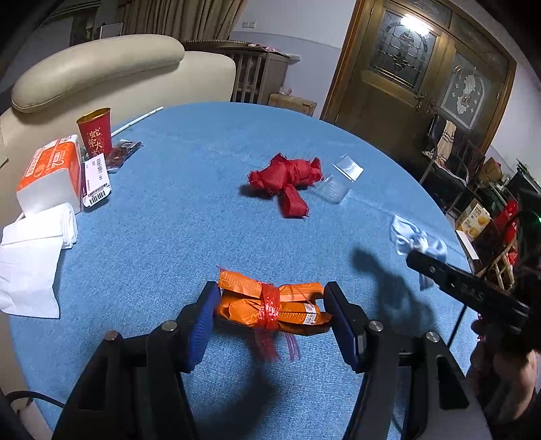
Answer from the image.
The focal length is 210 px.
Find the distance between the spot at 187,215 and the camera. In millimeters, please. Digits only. 229
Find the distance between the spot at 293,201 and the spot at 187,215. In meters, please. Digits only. 0.129
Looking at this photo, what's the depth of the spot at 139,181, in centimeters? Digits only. 25.3
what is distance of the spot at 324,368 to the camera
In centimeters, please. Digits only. 14.4
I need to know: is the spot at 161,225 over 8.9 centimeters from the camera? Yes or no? yes
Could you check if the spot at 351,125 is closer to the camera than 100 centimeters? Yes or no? no
